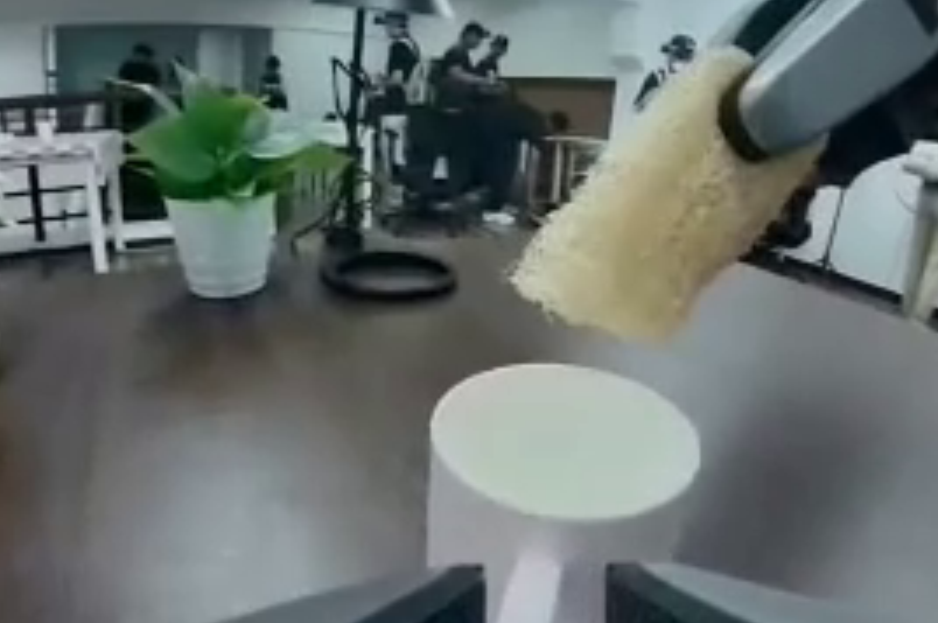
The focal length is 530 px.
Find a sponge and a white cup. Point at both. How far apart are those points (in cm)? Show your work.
Sponge: at (666, 211), depth ≈ 13.8 cm
White cup: at (558, 467), depth ≈ 13.4 cm
Gap across the image ≈ 7.3 cm
Depth gap = 13.8 - 13.4 = 0.4 cm
Distance = sqrt(gap across the image^2 + depth gap^2) = sqrt(7.3^2 + 0.4^2) = 7.3 cm
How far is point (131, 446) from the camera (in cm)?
24.9
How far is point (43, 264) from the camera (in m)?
2.376
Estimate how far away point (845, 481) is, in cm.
28.5
